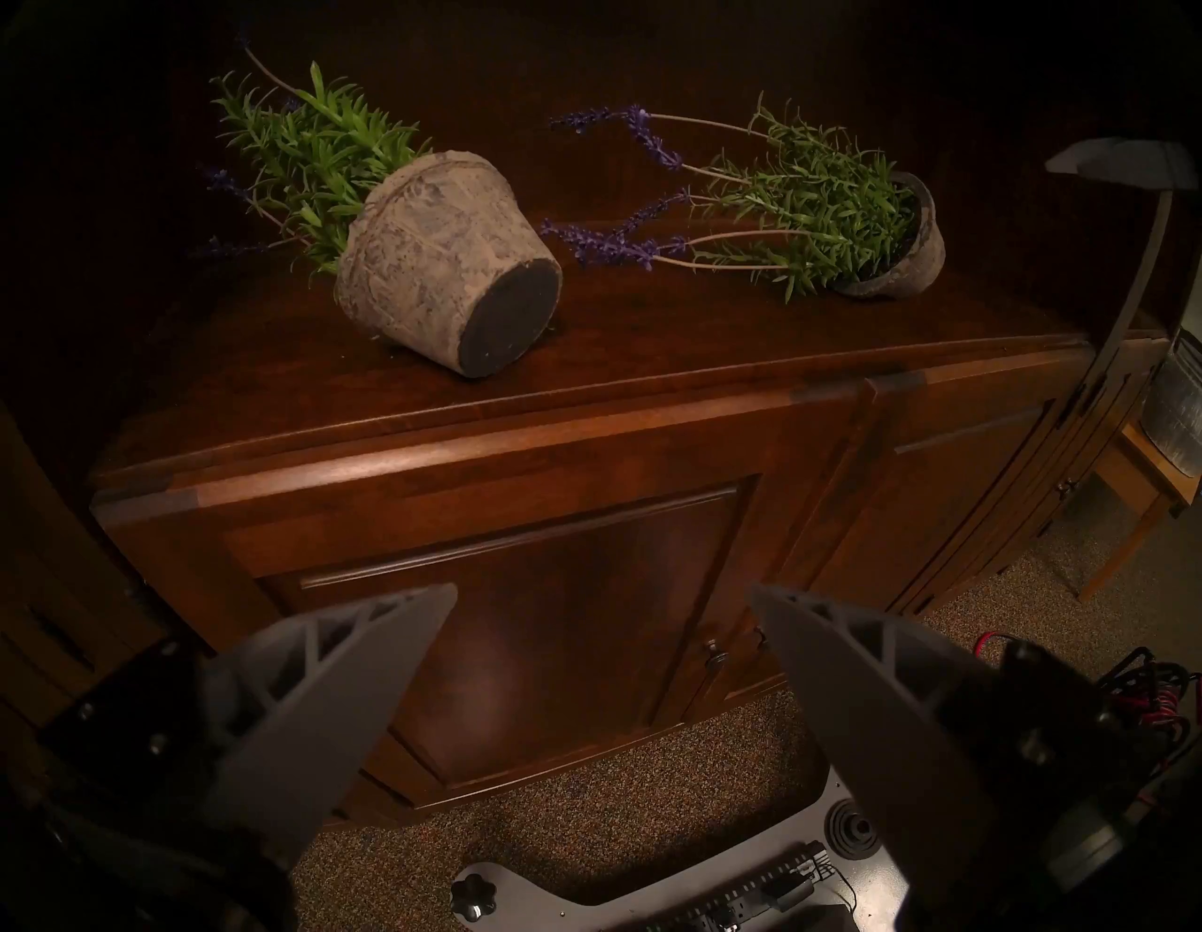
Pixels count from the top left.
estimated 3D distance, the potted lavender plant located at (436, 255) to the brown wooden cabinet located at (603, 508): 15.6 cm
